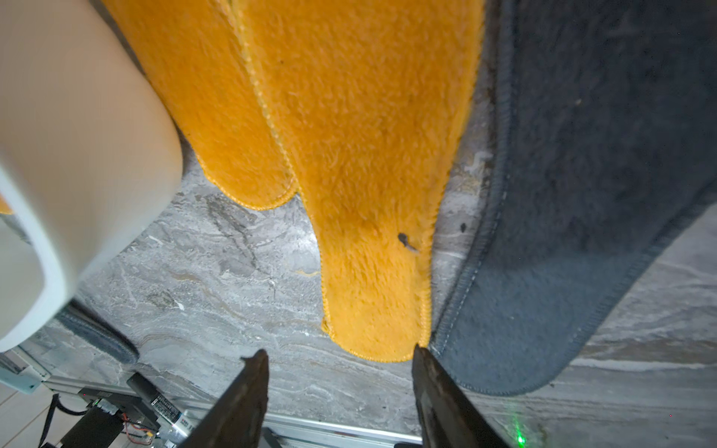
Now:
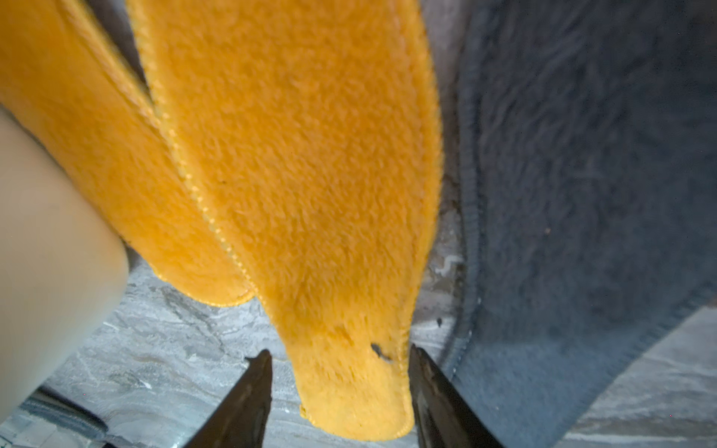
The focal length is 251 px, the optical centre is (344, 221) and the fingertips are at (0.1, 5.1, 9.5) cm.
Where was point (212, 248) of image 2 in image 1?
[260, 141]
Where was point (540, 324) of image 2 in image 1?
[563, 212]
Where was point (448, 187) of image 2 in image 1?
[484, 72]
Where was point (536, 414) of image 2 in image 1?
[551, 325]
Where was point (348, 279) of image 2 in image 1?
[383, 165]
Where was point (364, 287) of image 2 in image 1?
[398, 171]
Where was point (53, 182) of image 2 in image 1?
[126, 69]
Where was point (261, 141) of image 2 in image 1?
[319, 17]
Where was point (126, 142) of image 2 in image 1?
[198, 29]
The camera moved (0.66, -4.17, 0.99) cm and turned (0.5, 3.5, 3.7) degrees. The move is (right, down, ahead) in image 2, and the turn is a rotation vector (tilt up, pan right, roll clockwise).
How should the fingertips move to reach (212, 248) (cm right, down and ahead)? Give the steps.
In image 1: (260, 141)
Lens distortion: small
Without the rotation = (260, 141) rotated by (-0.5, -3.5, -3.7) degrees = (238, 148)
Disparity in y = 148 - 248 = -100 px
Pixels from centre = 148 - 221 = -73 px
Depth = (focal length × move down - pixels from centre × move ahead) / disparity = (251 × (-4.17) - (-73) × 0.99) / (-100) = (-1046.67 - (-72.27)) / (-100) = -974.4 / (-100) = 9.7 cm
Right of the camera = (x - centre x) × depth / focal length = (212 - 344) × 9.7 / 251 = -5.1 cm
Down from the camera = (y - centre y) × depth / focal length = (248 - 221) × 9.7 / 251 = 1.0 cm
Offset = (right, down, depth) - fingertips = (-5.1, 1.0, 9.7) - (0.1, 5.1, 9.5) = (-5.2, -4.1, 0.2) cm
If I closed now, would that point be between the fingertips? no
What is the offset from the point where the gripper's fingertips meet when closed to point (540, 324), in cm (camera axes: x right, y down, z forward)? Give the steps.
In image 1: (563, 212)
Lens distortion: small
Without the rotation = (563, 212) rotated by (-0.5, -3.5, -3.7) degrees = (536, 202)
Disparity in y = 202 - 324 = -122 px
Pixels from centre = 202 - 221 = -19 px
Depth = (focal length × move down - pixels from centre × move ahead) / disparity = (251 × (-4.17) - (-19) × 0.99) / (-122) = (-1046.67 - (-18.81)) / (-122) = -1027.86 / (-122) = 8.4 cm
Right of the camera ≈ 6.7 cm
Down from the camera ≈ 3.3 cm
Offset = (right, down, depth) - fingertips = (6.7, 3.3, 8.4) - (0.1, 5.1, 9.5) = (6.6, -1.8, -1.1) cm
If I closed now, would that point be between the fingertips? no
